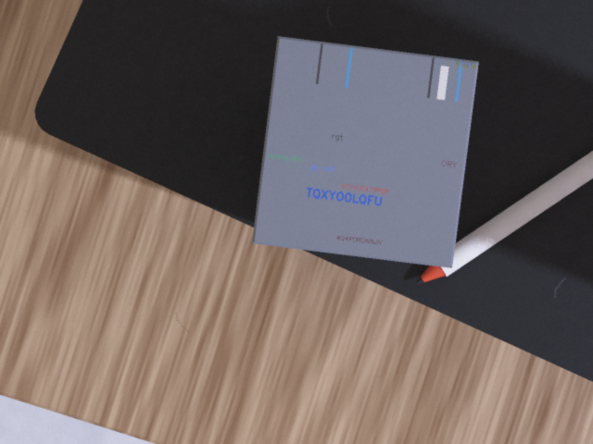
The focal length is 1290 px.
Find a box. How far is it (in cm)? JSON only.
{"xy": [365, 152], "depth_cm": 44.4}
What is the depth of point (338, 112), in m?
0.443
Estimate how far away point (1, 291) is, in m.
0.644
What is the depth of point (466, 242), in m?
0.634
